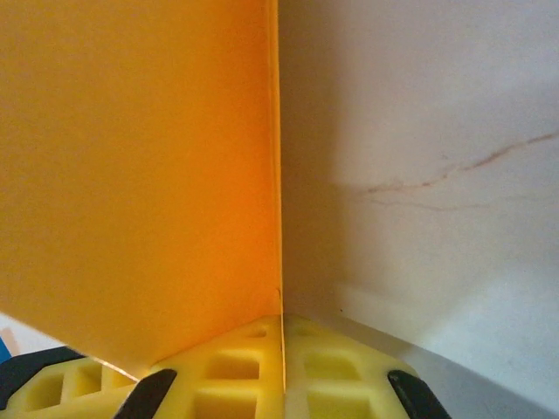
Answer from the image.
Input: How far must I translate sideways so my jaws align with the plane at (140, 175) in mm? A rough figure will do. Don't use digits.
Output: Left twenty-eight millimetres.
